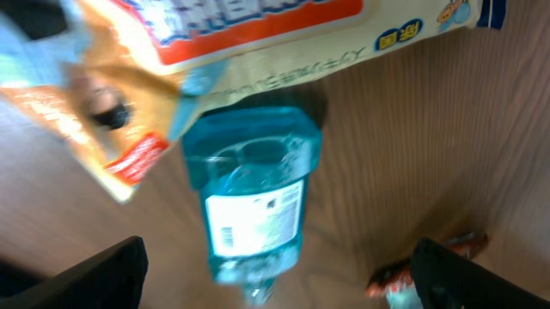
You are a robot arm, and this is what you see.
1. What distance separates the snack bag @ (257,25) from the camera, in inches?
The depth is 4.0 inches.
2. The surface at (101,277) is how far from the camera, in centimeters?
It's 7.4 centimeters away.
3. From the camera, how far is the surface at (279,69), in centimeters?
11.4 centimeters.
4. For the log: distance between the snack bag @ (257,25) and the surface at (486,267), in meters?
roughly 0.592 meters
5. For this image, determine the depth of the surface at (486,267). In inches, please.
Roughly 19.1 inches from the viewpoint.
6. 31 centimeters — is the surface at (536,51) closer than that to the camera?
yes
